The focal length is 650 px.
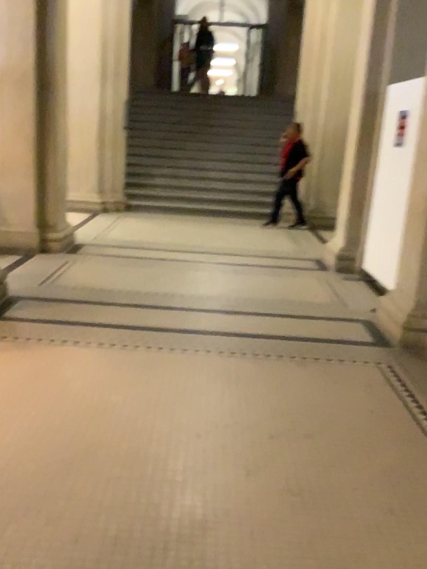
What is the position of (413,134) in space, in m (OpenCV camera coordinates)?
(1.38, -1.04, 4.54)

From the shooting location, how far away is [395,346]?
15.6ft

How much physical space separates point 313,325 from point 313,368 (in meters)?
0.81

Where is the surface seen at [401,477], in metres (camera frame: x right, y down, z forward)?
(0.82, 0.85, 2.87)

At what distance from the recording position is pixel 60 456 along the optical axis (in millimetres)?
2823

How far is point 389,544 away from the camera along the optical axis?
2.39 meters

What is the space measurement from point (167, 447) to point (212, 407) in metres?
0.53

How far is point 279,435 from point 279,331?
1692 mm

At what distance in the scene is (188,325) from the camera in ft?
15.6

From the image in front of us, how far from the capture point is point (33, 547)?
2.21 m

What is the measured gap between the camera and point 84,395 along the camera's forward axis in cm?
350

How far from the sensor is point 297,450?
3059 millimetres

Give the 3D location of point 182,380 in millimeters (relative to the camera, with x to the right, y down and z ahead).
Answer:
(-184, 566, 3844)

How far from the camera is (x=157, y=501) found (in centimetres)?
255

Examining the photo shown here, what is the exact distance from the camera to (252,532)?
241 centimetres
